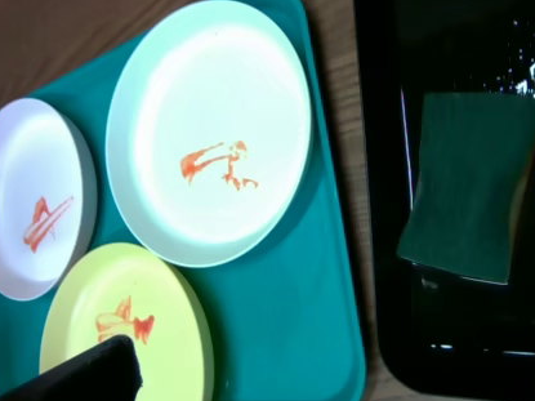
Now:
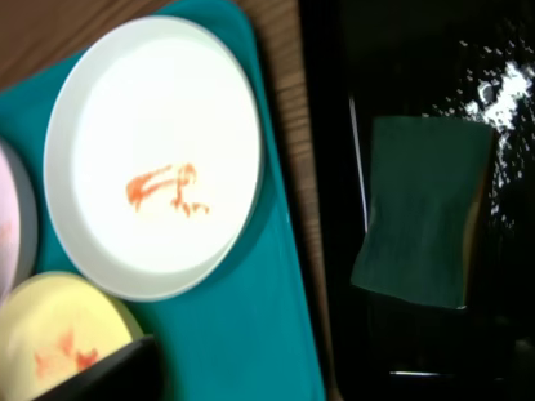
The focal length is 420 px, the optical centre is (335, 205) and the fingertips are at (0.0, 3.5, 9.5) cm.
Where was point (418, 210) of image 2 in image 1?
[465, 184]
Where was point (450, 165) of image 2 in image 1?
[499, 140]
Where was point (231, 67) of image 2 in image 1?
[284, 47]
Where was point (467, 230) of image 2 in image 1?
[514, 205]
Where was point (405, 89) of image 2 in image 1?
[455, 67]
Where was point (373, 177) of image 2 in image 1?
[421, 151]
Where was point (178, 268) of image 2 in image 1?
[228, 239]
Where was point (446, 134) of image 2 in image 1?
[496, 110]
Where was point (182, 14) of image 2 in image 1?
out of view
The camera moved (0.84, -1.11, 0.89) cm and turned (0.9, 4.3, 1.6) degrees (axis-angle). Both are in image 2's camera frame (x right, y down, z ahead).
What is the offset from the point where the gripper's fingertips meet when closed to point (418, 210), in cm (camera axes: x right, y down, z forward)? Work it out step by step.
In image 1: (465, 184)
Lens distortion: small
Corrected for the turn = (465, 184) rotated by (-0.9, -4.3, -1.6) degrees = (431, 188)
Disparity in y = 188 - 210 = -22 px
Pixels from centre = 188 - 205 = -17 px
Depth = (focal length * move down - pixels from centre * move ahead) / disparity = (420 * (-1.11) - (-17) * 0.89) / (-22) = (-466.2 - (-15.13)) / (-22) = -451.07 / (-22) = 20.5 cm
Right of the camera = (x - centre x) * depth / focal length = (418 - 335) * 20.5 / 420 = 4.1 cm
Down from the camera = (y - centre y) * depth / focal length = (210 - 205) * 20.5 / 420 = 0.2 cm
From the fingertips = (right, down, depth) - fingertips = (4.1, 0.2, 20.5) - (0.0, 3.5, 9.5) = (4.1, -3.3, 11.0) cm
Between the fingers? no
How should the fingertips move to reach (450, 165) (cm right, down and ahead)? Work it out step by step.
In image 1: (499, 140)
Lens distortion: small
Corrected for the turn = (499, 140) rotated by (-0.9, -4.3, -1.6) degrees = (462, 144)
Disparity in y = 144 - 165 = -21 px
Pixels from centre = 144 - 205 = -61 px
Depth = (focal length * move down - pixels from centre * move ahead) / disparity = (420 * (-1.11) - (-61) * 0.89) / (-21) = (-466.2 - (-54.29)) / (-21) = -411.91 / (-21) = 19.6 cm
Right of the camera = (x - centre x) * depth / focal length = (450 - 335) * 19.6 / 420 = 5.4 cm
Down from the camera = (y - centre y) * depth / focal length = (165 - 205) * 19.6 / 420 = -1.9 cm
From the fingertips = (right, down, depth) - fingertips = (5.4, -1.9, 19.6) - (0.0, 3.5, 9.5) = (5.4, -5.4, 10.1) cm
Between the fingers? no
